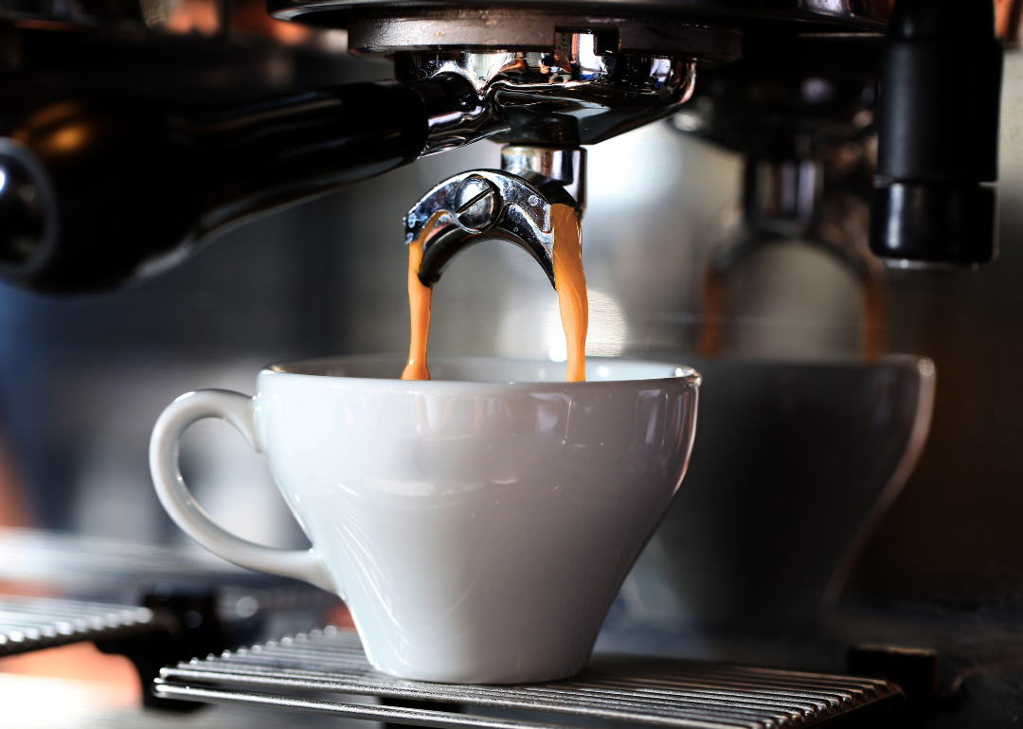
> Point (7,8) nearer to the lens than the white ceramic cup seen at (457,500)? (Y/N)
N
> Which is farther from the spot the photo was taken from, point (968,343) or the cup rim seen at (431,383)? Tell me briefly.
Probably point (968,343).
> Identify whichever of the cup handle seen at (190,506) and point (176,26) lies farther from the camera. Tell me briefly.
Point (176,26) is further.
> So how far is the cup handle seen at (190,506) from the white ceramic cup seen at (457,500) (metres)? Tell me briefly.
About 0.068m apart.
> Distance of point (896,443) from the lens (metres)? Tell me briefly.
It's roughly 0.443m from the lens.
